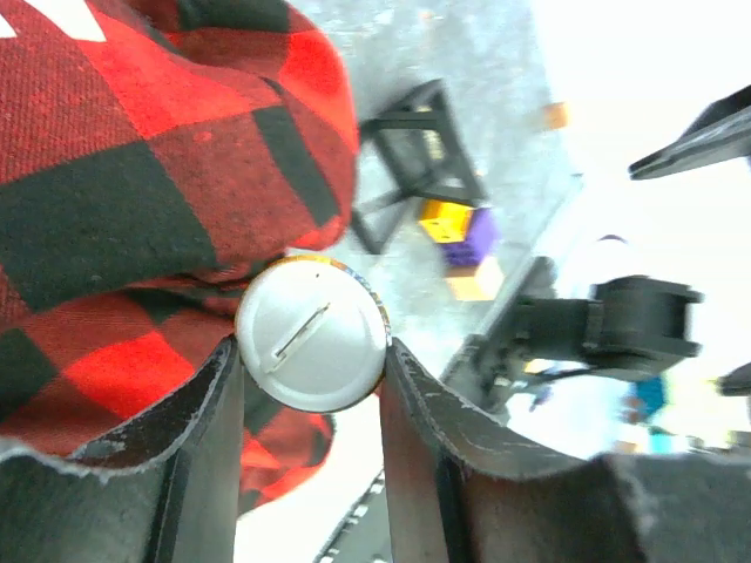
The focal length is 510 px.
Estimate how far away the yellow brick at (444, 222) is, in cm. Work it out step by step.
Actual size ≈ 4.1 cm
Opposite edges: (420, 216), (467, 228)
Size in the image = √((467 - 420)² + (228 - 216)²) = 49 px
Depth = focal length · actual size / size in the image = 510 · 4.1 / 49 = 42.7 cm
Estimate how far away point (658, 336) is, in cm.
40.9
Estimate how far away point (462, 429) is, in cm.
8.1
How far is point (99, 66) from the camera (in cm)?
10.7
